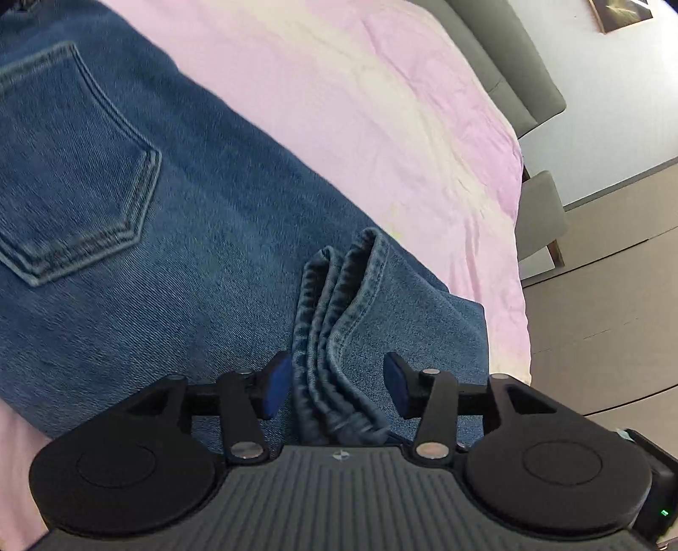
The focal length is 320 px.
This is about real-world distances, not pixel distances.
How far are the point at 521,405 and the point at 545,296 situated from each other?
2050 millimetres

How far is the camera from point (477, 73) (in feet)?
3.018

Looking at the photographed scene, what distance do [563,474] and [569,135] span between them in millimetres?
1942

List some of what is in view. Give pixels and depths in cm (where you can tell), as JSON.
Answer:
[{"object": "grey chair", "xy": [538, 212], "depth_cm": 121.8}, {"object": "back pocket", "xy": [72, 170]}, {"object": "grey headboard", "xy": [509, 59], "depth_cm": 88.6}, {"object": "pink bedspread", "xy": [382, 106], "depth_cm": 44.8}, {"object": "bunched leg hem", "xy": [339, 305]}]

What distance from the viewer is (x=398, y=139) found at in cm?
45.1

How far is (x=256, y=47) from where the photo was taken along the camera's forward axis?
0.877 feet

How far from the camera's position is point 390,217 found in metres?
0.361

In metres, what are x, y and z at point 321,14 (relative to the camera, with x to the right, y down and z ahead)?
(-0.034, -0.494, 0.421)

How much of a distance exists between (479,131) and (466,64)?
27.1cm

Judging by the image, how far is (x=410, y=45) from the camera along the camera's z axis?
0.629 meters

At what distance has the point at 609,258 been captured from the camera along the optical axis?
1393mm

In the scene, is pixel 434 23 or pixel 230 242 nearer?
pixel 230 242

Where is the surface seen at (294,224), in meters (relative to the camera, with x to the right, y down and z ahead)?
(-0.030, -0.040, 0.208)

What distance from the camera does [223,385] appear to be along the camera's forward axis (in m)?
0.093

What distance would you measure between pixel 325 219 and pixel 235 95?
142 mm

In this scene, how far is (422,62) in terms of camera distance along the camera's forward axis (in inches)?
25.54

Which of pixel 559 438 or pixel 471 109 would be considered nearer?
pixel 559 438

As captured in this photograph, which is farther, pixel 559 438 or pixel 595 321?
pixel 595 321
